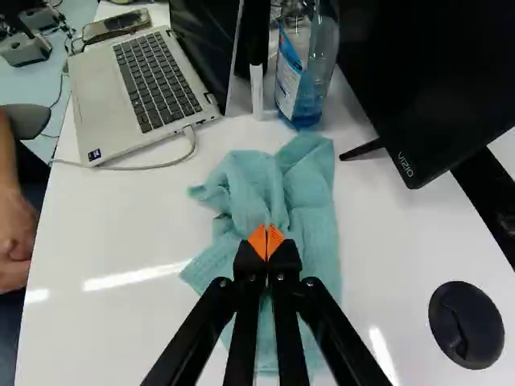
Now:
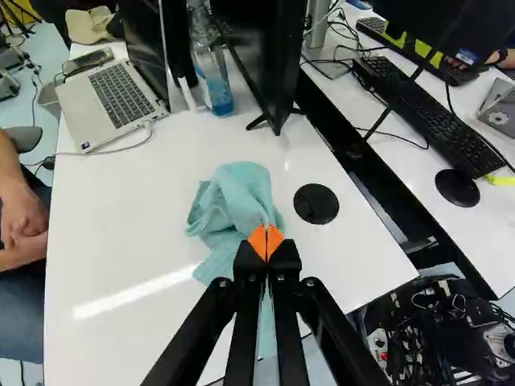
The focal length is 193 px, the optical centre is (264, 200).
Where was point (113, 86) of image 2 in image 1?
[144, 65]
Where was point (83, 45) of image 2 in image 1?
[114, 4]
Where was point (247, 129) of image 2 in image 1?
[342, 158]
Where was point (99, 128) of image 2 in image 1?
[118, 128]
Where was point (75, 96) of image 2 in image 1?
[92, 73]
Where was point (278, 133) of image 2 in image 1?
[416, 187]
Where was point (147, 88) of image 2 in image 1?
[193, 74]
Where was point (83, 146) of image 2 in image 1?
[91, 156]
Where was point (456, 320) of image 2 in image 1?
out of view
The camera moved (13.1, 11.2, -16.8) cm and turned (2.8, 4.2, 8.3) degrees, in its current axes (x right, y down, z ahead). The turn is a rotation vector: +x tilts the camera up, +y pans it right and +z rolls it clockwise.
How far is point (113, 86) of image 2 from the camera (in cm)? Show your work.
Same point in image 1: (144, 65)
Lens distortion: small
Without the rotation = (144, 65) rotated by (-2.8, -4.2, -8.3) degrees = (109, 92)
Shift in y = 92 − 86 = 6 px, too small to triangulate
Depth by eye ≈ 52.8 cm
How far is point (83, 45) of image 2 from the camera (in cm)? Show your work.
Same point in image 1: (114, 4)
Lens distortion: too large to triangulate
Depth by eye ≈ 65.3 cm
